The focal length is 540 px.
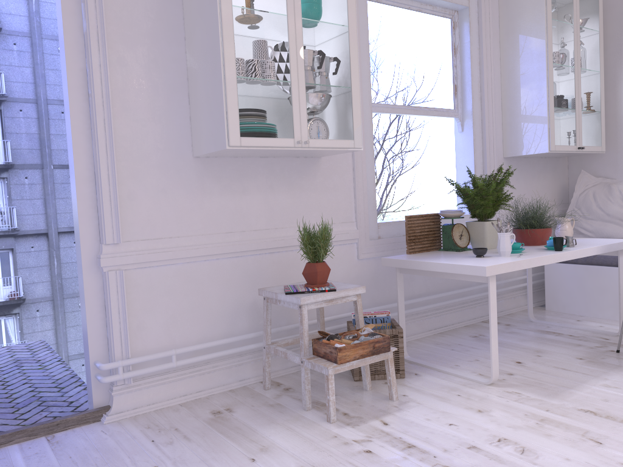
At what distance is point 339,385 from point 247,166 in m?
1.28

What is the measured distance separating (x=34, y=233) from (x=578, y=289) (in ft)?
16.3

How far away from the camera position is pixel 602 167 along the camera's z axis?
4.59 meters

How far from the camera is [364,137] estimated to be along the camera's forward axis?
11.3 feet

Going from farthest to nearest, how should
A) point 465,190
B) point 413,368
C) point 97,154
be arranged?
point 465,190 → point 413,368 → point 97,154

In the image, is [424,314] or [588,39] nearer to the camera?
[424,314]

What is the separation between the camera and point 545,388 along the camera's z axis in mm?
2635

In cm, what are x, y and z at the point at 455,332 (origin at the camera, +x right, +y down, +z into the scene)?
(101, 69, 379)

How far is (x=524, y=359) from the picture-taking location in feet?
10.2

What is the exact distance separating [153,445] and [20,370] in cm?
169

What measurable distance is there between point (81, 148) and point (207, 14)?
86 cm

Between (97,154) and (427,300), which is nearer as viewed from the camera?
(97,154)

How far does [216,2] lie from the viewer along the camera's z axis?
95.9 inches

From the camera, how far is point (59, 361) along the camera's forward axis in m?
3.58

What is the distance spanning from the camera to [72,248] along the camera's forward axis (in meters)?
5.58

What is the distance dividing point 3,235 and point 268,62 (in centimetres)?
392

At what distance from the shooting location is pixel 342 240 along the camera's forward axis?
11.0 ft

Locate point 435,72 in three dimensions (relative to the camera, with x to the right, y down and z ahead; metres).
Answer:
(0.93, -1.21, 4.03)

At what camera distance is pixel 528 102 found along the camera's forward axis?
160 inches

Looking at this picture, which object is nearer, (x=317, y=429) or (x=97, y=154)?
(x=317, y=429)

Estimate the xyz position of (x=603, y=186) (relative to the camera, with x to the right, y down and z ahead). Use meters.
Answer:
(2.44, -0.39, 4.51)

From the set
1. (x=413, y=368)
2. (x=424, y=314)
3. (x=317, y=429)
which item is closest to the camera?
(x=317, y=429)

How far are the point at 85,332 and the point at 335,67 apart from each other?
71.6 inches
